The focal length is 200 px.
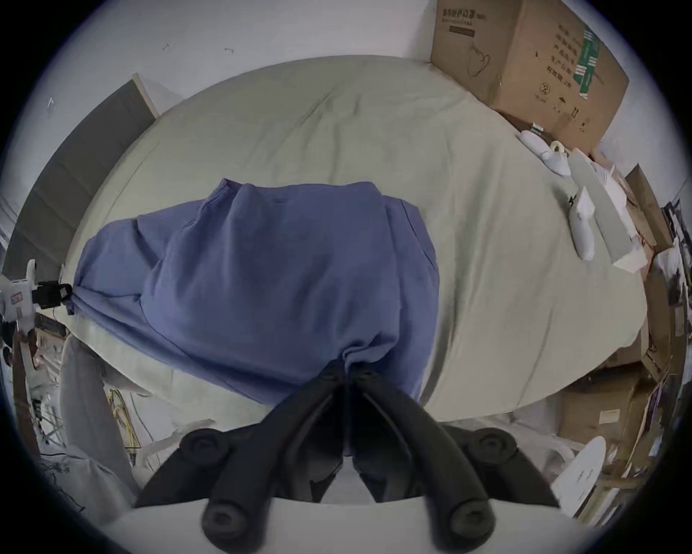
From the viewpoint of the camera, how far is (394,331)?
11.9 centimetres

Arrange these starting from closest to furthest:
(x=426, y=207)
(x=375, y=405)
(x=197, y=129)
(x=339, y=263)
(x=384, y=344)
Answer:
1. (x=375, y=405)
2. (x=384, y=344)
3. (x=339, y=263)
4. (x=426, y=207)
5. (x=197, y=129)

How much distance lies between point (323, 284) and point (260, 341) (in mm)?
56

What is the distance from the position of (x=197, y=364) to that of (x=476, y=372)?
0.22m

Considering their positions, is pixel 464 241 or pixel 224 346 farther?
pixel 464 241

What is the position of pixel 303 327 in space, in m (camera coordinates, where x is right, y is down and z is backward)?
(-0.027, 0.032, -0.125)

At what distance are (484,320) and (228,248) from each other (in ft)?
0.69

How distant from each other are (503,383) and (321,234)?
191 mm

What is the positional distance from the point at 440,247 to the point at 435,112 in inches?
11.85

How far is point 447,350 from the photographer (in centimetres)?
13.5

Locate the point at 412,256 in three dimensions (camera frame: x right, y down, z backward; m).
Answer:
(0.049, -0.015, -0.143)

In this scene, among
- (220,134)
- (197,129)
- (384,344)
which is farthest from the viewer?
(197,129)

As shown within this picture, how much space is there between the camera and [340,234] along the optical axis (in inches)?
5.74

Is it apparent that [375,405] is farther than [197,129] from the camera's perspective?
No

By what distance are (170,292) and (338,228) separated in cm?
14.6

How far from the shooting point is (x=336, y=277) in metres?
0.13

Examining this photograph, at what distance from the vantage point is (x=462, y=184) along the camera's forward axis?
196 mm

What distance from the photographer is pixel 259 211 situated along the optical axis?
151mm

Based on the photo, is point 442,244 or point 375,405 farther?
point 442,244

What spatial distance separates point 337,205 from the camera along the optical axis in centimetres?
15.7

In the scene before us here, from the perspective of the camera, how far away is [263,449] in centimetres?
4.2

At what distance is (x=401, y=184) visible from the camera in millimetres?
195

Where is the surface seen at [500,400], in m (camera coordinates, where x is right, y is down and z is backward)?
(0.126, 0.101, -0.116)
